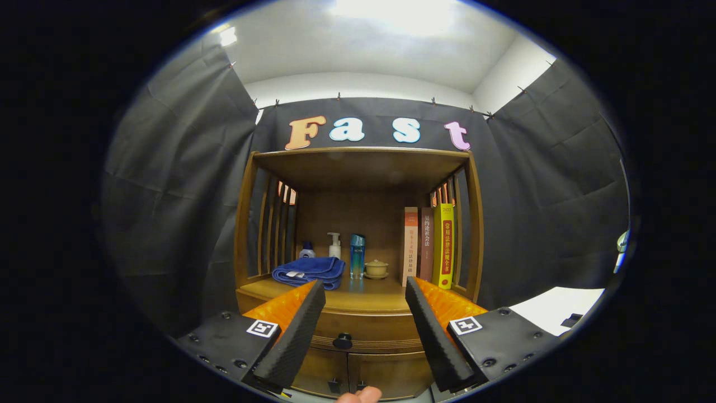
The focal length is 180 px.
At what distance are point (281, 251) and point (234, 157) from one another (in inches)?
38.44

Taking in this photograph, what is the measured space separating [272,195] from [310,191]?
200 mm

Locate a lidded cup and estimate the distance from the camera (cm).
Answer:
(375, 268), 60.9 cm

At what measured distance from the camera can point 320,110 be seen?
51.38 inches

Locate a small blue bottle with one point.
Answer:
(306, 249)

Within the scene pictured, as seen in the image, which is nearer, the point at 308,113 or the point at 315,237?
the point at 315,237

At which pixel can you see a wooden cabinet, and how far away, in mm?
(358, 224), 737 mm

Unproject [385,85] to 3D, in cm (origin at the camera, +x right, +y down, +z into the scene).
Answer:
(23.6, -152.7, 154.3)

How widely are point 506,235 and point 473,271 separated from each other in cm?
106.3

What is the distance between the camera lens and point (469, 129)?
1301mm

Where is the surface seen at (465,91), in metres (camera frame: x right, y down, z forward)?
(1.356, -1.805, 1.660)

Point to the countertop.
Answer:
(369, 299)

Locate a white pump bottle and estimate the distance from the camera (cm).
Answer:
(334, 245), 68.3 cm

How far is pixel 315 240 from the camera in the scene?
72.5 centimetres

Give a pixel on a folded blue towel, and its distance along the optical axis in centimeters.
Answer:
(309, 272), 47.1 centimeters

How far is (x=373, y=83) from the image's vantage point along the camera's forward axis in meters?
1.55

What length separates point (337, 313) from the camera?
1.046ft

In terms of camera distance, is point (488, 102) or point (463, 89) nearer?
point (488, 102)

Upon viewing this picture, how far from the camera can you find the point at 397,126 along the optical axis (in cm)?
127.8

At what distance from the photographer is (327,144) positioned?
3.994 feet

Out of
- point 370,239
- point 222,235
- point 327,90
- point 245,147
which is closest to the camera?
point 370,239

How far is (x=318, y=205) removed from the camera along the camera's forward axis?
0.76m

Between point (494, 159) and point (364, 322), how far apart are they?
1.61 m
